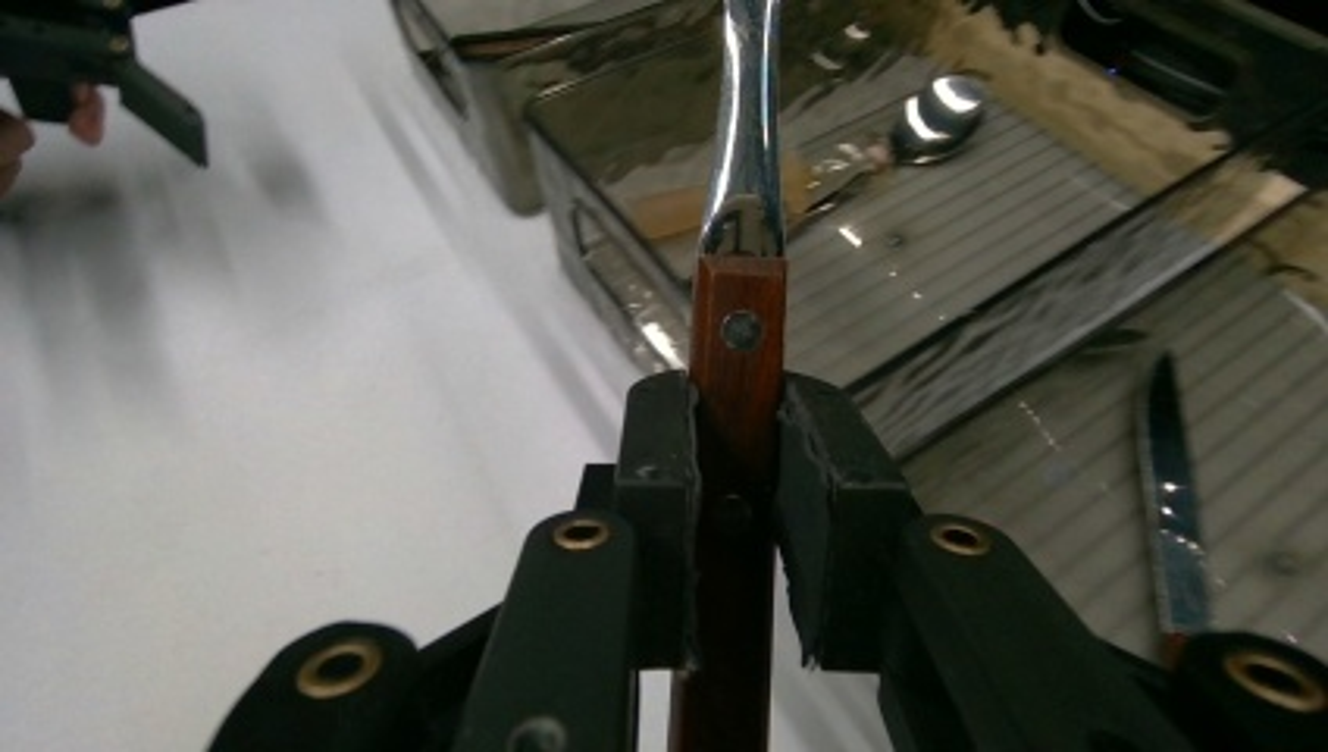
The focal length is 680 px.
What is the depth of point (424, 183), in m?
0.329
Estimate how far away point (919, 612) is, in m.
0.062
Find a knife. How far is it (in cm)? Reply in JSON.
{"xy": [1163, 449], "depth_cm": 23.0}
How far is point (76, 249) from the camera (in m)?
0.313
